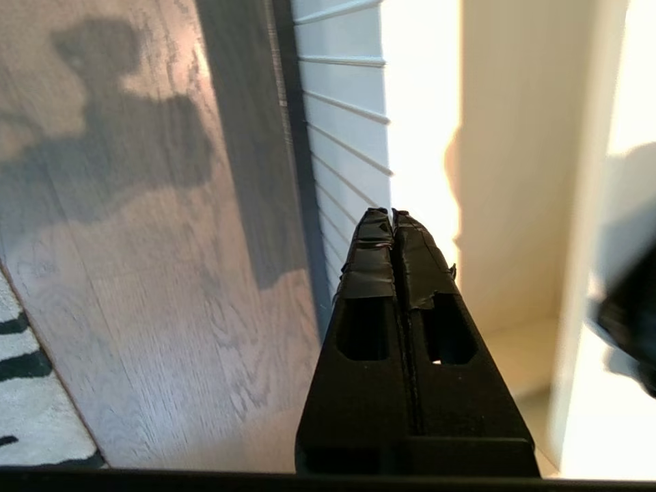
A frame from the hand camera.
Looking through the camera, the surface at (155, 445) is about 706 millimetres away.
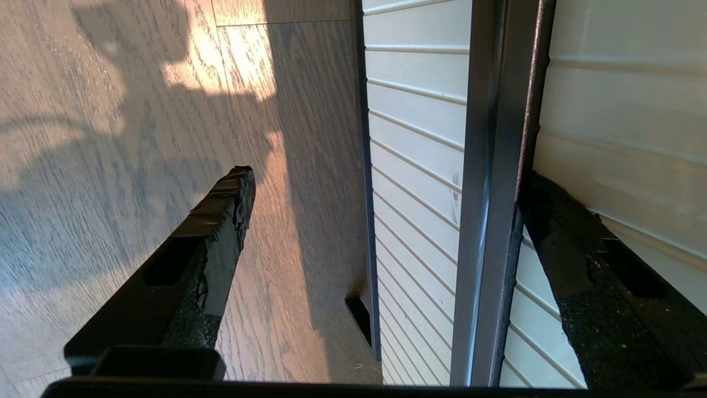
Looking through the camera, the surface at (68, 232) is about 323 millimetres away.
